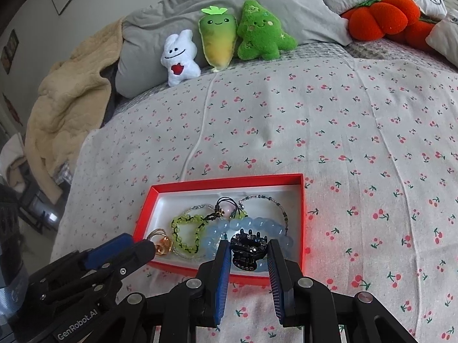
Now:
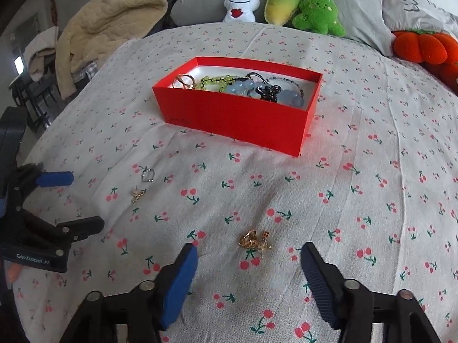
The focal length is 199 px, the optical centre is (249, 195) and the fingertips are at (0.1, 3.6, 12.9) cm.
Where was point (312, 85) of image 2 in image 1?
[294, 194]
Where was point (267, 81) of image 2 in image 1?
[242, 208]
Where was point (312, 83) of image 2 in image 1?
[293, 188]
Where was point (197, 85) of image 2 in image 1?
[172, 239]
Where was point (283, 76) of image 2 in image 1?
[256, 191]
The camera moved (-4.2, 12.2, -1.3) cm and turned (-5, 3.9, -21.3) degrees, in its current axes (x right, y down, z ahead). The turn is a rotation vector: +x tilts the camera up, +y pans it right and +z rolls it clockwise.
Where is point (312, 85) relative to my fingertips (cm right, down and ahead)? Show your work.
In image 1: (294, 194)
Lens distortion: too large to triangulate
Estimated depth ≈ 19.2 cm
Right of the camera ≈ 7.1 cm
Down from the camera ≈ -12.4 cm
From the fingertips = (right, down, depth) - fingertips = (7.1, -12.4, 19.2) - (0.1, 3.6, 12.9) = (7.0, -16.0, 6.3) cm
If I closed now, would that point be between the fingertips? no
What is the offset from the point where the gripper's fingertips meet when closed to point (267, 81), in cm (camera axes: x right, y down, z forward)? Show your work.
In image 1: (242, 208)
Lens distortion: too large to triangulate
Estimated depth ≈ 20.4 cm
Right of the camera ≈ 2.1 cm
Down from the camera ≈ -13.3 cm
From the fingertips = (right, down, depth) - fingertips = (2.1, -13.3, 20.4) - (0.1, 3.6, 12.9) = (2.0, -16.9, 7.5) cm
If I closed now, would that point be between the fingertips? no
